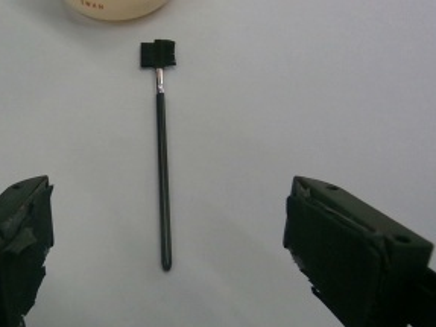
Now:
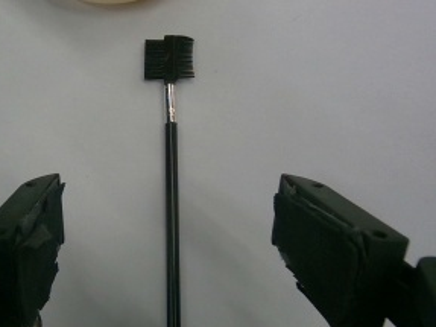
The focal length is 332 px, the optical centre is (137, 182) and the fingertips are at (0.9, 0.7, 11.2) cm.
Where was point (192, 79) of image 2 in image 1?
[174, 67]
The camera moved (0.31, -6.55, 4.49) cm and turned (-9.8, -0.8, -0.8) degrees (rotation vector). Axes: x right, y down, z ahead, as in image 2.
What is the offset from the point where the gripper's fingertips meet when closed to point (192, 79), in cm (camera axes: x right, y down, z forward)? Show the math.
In image 1: (174, 67)
Lens distortion: small
With the camera's turn undone = (174, 67) rotated by (9.8, 0.8, 0.8) degrees = (184, -1)
Shift in y = -1 - 79 = -80 px
Pixels from centre = -1 - 182 = -183 px
Depth = (focal length * move down - pixels from centre * move ahead) / shift = (332 * (-6.55) - (-183) * 4.49) / (-80) = (-2174.6 - (-821.67)) / (-80) = -1352.93 / (-80) = 16.9 cm
Right of the camera = (x - centre x) * depth / focal length = (192 - 137) * 16.9 / 332 = 2.8 cm
Down from the camera = (y - centre y) * depth / focal length = (79 - 182) * 16.9 / 332 = -5.2 cm
Offset = (right, down, depth) - fingertips = (2.8, -5.2, 16.9) - (0.9, 0.7, 11.2) = (1.9, -5.9, 5.7) cm
Between the fingers? no
